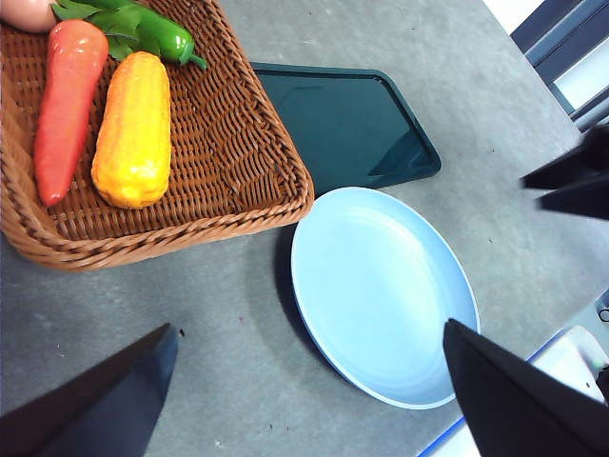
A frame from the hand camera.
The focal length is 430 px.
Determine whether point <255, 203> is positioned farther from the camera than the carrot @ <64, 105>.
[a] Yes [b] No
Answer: a
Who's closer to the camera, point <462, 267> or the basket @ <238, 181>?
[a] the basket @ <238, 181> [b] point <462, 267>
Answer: a
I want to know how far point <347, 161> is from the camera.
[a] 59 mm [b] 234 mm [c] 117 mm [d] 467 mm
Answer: d
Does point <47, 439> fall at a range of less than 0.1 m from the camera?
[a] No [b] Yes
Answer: b
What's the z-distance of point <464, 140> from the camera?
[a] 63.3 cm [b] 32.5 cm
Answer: a
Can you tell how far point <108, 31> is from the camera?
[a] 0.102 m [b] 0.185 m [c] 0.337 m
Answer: c
